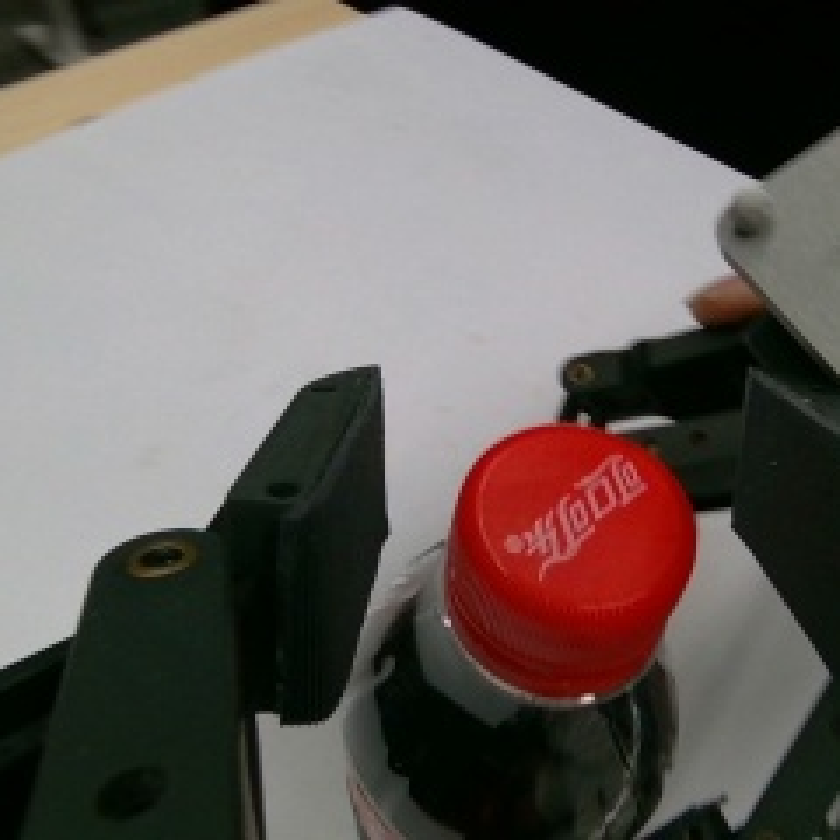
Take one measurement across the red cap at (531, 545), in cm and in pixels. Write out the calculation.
Physical size ≈ 2.8 cm
Edges: (455, 509), (670, 612)
Size in the image = √((670 − 455)² + (612 − 509)²) = 238 px
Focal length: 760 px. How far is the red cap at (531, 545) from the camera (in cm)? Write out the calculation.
Depth = focal length × physical size / size in the image = 760 × 2.8 / 238 = 8.9 cm
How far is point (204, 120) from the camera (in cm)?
44.7
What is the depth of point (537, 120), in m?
0.50
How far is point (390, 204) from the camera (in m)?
0.42
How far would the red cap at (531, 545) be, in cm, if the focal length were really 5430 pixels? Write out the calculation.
Depth = focal length × physical size / size in the image = 5430 × 2.8 / 238 = 63.9 cm
